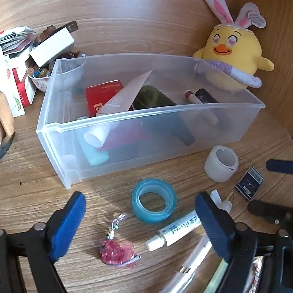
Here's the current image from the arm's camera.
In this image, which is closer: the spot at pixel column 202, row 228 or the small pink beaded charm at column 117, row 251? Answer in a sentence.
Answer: The small pink beaded charm at column 117, row 251 is nearer the lens.
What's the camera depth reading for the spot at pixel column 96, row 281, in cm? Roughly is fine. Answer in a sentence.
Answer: The spot at pixel column 96, row 281 sits about 9 cm away.
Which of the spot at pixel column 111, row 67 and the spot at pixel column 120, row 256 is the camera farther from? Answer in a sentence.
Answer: It would be the spot at pixel column 111, row 67.
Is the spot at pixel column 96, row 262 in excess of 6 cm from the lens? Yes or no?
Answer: yes
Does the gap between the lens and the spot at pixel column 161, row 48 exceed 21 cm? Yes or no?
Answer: yes
